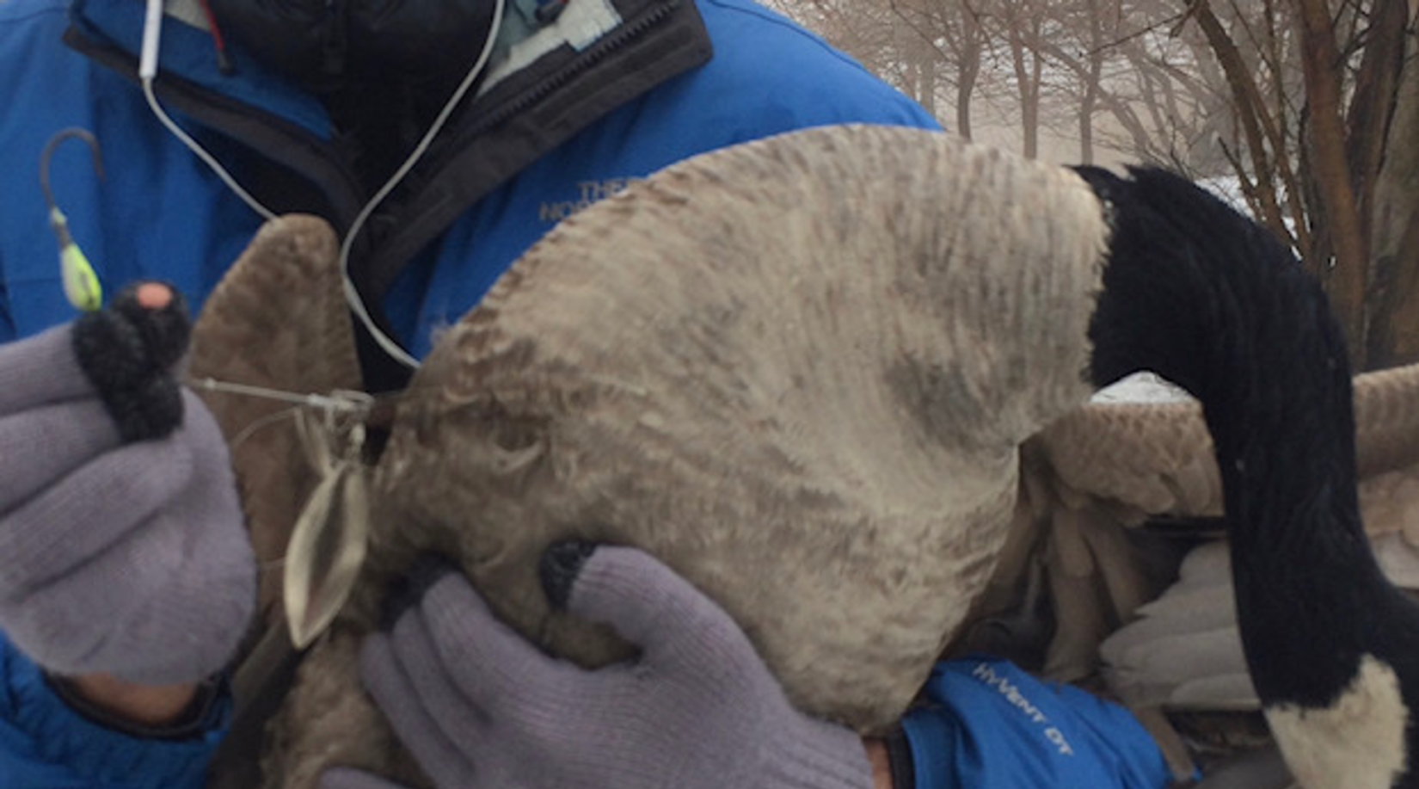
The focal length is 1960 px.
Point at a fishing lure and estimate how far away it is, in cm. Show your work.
Pixel: (60, 224)
Edge pixels: (61, 129), (81, 310)
Apparent size = √((81 - 61)² + (310 - 129)²) = 182 px
Actual size ≈ 6.0 cm
Distance = focal length · actual size / apparent size = 1960 · 6.0 / 182 = 64.6 cm
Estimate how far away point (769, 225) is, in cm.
74.4
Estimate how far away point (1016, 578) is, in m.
0.95
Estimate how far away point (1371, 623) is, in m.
0.83
